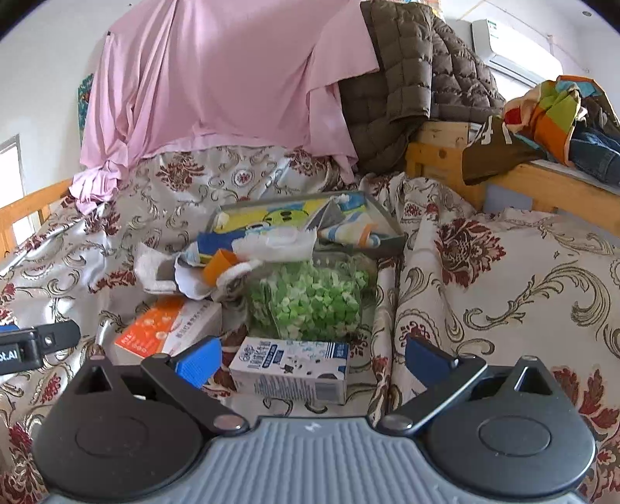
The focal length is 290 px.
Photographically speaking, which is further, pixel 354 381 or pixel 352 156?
pixel 352 156

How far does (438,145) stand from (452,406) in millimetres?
723

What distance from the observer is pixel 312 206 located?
0.646 m

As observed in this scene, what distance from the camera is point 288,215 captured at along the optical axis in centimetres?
62.7

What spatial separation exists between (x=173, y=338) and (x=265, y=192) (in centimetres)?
49.0

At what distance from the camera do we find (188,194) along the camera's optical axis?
0.681 m

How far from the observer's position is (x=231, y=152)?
2.553 ft

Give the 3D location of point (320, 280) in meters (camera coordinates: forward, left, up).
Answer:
(0.341, -0.007, -0.013)

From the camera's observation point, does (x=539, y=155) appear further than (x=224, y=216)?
No

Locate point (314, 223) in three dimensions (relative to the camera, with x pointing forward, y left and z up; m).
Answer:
(0.432, -0.001, 0.069)

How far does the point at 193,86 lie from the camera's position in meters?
0.873

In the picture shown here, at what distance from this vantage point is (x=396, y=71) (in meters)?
0.635

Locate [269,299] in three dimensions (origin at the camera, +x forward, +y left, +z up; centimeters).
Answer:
(32.5, 5.0, -3.5)

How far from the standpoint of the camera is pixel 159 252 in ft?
1.126

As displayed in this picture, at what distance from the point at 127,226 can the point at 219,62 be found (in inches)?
30.68

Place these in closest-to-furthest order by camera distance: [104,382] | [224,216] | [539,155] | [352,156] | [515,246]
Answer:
[104,382], [515,246], [539,155], [224,216], [352,156]

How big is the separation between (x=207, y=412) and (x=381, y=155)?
0.850 m

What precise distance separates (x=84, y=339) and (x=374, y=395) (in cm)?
35.4

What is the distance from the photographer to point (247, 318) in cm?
35.4

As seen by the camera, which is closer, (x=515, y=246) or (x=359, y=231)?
(x=515, y=246)

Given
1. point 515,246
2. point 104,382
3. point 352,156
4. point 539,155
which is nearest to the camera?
point 104,382

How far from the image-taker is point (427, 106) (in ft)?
1.986

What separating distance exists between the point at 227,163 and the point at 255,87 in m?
0.461
